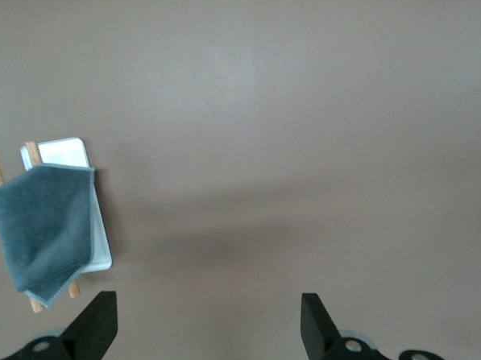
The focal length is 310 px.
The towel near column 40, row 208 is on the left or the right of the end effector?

left

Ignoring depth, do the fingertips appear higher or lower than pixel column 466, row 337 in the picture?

higher

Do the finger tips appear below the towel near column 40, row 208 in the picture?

yes

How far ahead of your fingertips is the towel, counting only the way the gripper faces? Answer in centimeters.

27.6 cm

